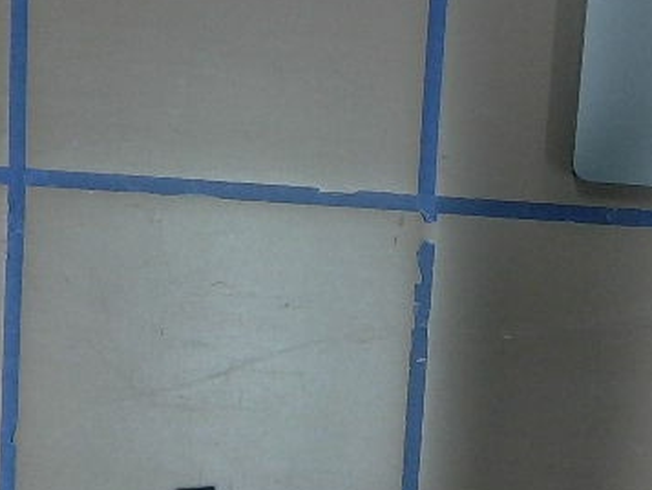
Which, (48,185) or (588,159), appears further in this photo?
(48,185)

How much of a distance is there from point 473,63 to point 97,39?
0.710 ft

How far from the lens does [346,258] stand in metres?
0.495

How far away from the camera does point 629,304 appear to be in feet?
1.566

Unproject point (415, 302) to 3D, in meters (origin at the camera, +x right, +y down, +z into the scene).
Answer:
(0.052, 0.034, 0.493)

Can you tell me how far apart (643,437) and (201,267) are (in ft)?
0.911

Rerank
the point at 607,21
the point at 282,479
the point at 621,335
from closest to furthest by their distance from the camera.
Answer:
1. the point at 607,21
2. the point at 621,335
3. the point at 282,479

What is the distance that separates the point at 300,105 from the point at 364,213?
72mm

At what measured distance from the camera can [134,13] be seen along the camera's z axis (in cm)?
48.9

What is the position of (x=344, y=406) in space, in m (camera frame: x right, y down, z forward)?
(0.011, 0.095, 0.508)

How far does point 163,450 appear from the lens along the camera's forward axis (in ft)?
1.727

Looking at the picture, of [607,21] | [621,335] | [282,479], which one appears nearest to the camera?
[607,21]

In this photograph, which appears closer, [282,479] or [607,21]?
[607,21]

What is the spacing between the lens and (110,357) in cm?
52.2

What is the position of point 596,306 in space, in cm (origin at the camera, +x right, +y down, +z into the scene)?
(15.6, 3.6, 48.0)

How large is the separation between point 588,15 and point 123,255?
0.987ft

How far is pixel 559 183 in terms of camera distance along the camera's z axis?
472mm

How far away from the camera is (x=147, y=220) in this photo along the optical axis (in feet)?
1.661

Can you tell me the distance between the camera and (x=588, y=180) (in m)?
0.463

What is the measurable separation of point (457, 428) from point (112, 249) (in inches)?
9.01

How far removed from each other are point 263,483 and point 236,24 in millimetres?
271

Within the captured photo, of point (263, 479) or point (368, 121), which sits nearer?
point (368, 121)

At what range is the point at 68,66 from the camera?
49.9cm
